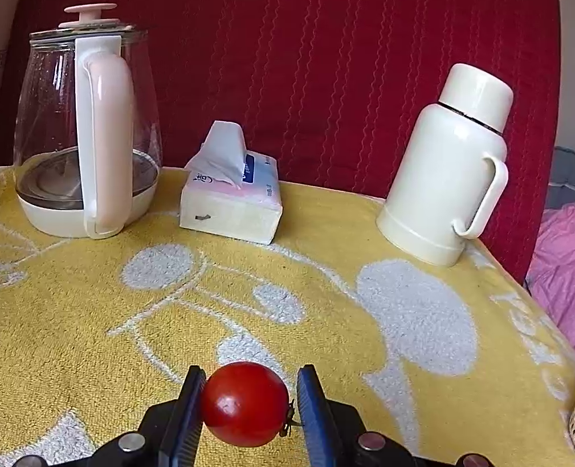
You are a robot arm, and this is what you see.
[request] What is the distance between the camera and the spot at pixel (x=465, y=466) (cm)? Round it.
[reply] The depth is 6 centimetres.
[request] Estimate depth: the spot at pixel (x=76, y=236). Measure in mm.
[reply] Maybe 272 millimetres.
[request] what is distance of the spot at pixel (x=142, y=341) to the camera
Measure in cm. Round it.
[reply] Its depth is about 20 centimetres.
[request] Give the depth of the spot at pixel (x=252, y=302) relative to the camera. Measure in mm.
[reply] 253 millimetres, roughly.
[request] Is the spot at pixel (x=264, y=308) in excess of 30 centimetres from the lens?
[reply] no
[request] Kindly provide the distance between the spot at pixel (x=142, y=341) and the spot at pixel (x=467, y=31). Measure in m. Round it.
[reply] About 1.16 metres.
